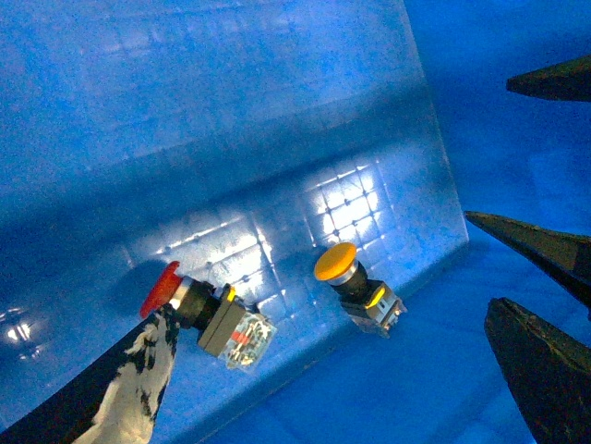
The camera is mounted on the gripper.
closer to camera: the surface at 354,193 or the surface at 69,403? The surface at 69,403.
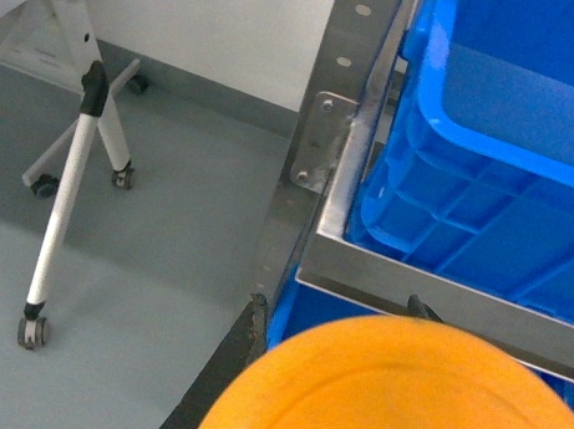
closer to camera: the surface at 323,241 or the yellow domed button cap @ 404,408? The yellow domed button cap @ 404,408.
